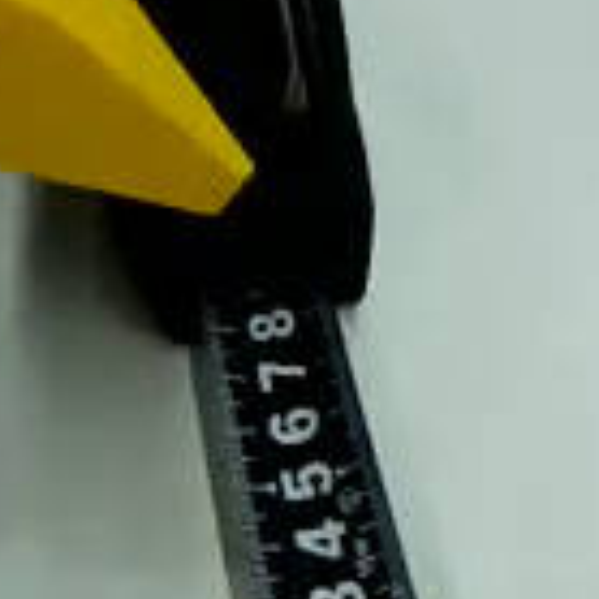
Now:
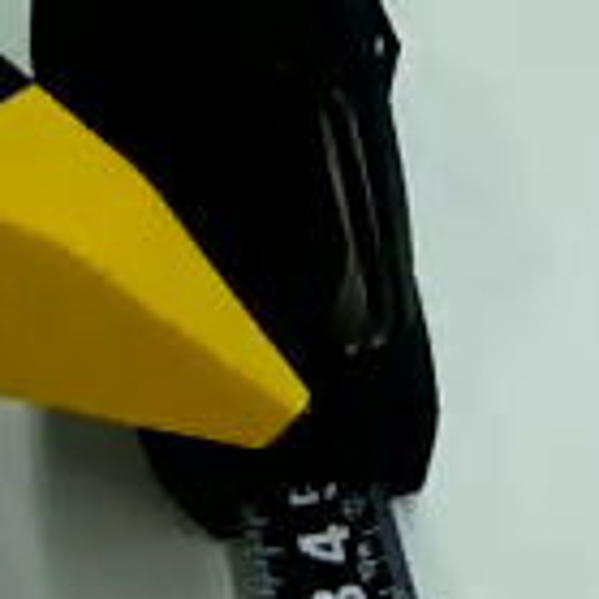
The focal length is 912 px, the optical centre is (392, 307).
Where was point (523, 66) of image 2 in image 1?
out of view
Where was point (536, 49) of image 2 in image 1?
out of view
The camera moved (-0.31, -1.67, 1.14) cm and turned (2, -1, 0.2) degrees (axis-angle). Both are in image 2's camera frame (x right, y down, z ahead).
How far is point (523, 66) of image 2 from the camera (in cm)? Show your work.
Match in image 1: out of view, so can't triangulate
Depth: about 21.1 cm
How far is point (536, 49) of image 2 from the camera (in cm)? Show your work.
Match in image 1: out of view, so can't triangulate
Depth: about 21.4 cm
